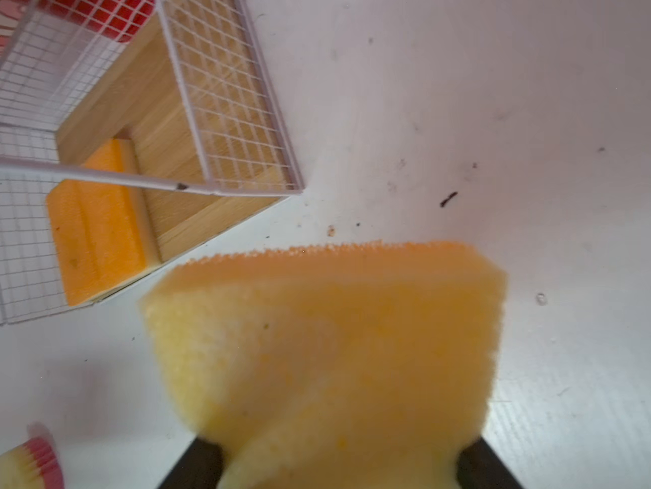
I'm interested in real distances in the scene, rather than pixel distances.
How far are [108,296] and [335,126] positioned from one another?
12.41 inches

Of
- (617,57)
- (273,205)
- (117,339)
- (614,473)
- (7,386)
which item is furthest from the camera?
(7,386)

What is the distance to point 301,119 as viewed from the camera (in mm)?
234

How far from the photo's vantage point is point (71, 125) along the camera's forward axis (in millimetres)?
371

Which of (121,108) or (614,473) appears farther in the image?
(121,108)

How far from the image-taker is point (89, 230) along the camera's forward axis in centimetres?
32.7

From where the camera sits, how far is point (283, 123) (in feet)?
0.79

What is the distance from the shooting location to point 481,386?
69mm

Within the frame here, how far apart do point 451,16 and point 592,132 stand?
0.301ft

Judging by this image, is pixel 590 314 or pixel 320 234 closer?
pixel 590 314

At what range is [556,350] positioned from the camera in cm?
17.3

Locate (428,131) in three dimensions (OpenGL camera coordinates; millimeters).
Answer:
(60, 61, -192)

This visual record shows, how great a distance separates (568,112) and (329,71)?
13.9 centimetres

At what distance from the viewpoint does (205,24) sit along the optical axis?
25.1 cm

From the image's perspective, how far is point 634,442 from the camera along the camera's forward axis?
16.2cm

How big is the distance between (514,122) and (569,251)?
0.07 m

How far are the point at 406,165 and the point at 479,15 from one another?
0.08m

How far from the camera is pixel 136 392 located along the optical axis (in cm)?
37.4

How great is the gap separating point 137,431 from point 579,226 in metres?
0.19

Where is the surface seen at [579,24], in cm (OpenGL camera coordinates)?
(12.0, 9.7, -15.1)

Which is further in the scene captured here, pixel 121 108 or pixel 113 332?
pixel 113 332

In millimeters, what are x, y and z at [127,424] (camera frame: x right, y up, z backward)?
(-216, -182, -387)

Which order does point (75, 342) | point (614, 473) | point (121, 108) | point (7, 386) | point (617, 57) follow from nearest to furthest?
point (617, 57) < point (614, 473) < point (121, 108) < point (75, 342) < point (7, 386)
